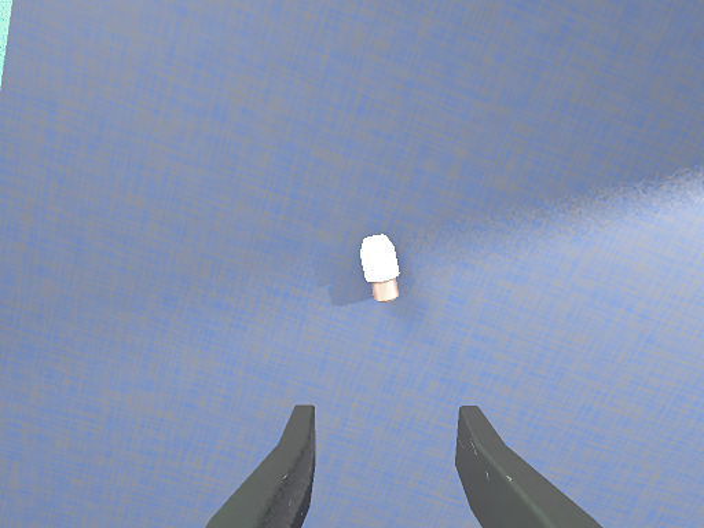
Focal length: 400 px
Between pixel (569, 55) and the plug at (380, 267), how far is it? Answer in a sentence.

Between the plug at (380, 267) and pixel (569, 55), the distance is 14.6 cm.

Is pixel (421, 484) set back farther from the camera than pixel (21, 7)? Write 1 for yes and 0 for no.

1

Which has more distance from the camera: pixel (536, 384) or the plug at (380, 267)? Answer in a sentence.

Between the plug at (380, 267) and pixel (536, 384), the one lying at greater depth is pixel (536, 384).

